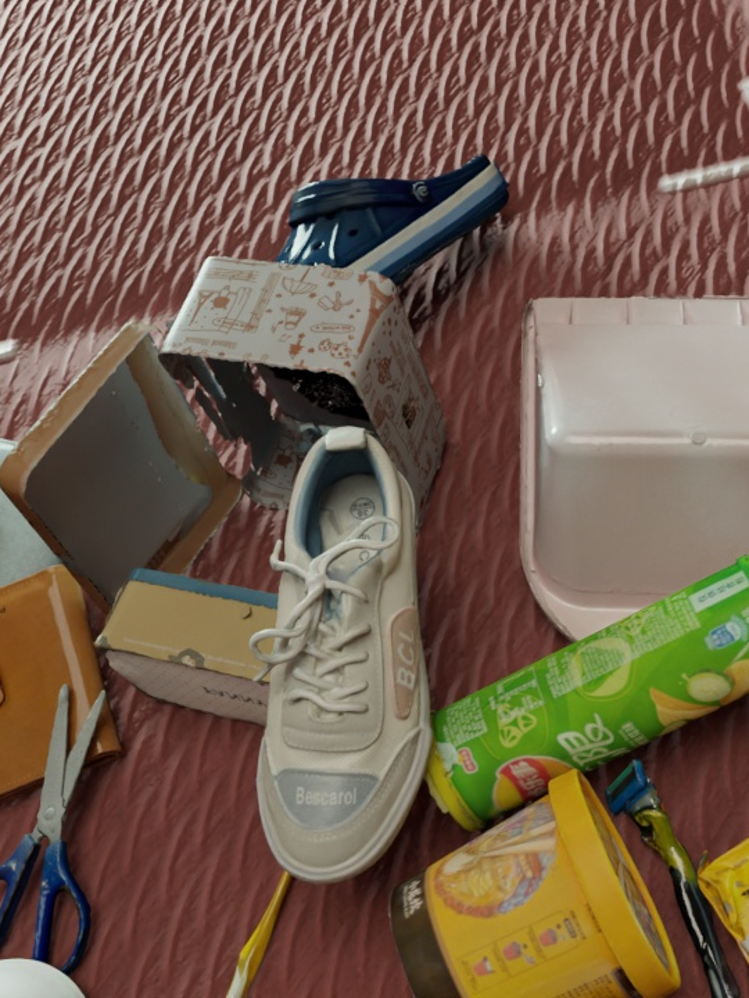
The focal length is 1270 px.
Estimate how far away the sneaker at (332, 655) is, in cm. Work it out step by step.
Edge pixels: (332, 427), (349, 879)
Physical size across the line of sight ~ 23.6 cm
Size in pixels = sqrt((349 - 332)**2 + (879 - 427)**2) = 452 px
Distance from the camera = focal length * physical size / size in pixels = 1270 * 23.6 / 452 = 66.3 cm
